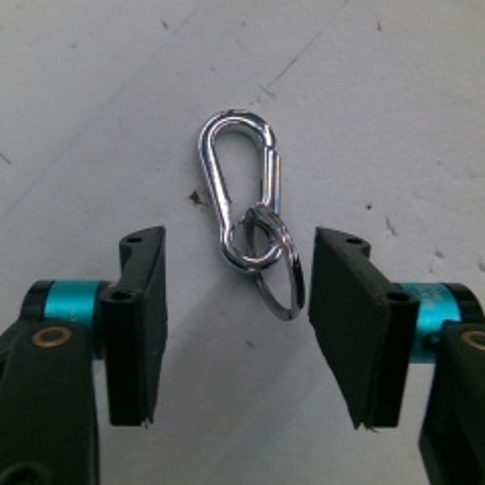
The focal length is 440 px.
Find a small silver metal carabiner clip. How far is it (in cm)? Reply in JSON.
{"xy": [235, 120], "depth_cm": 13.1}
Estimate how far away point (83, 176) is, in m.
0.126
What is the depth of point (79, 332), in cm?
7.1
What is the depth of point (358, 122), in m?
0.136
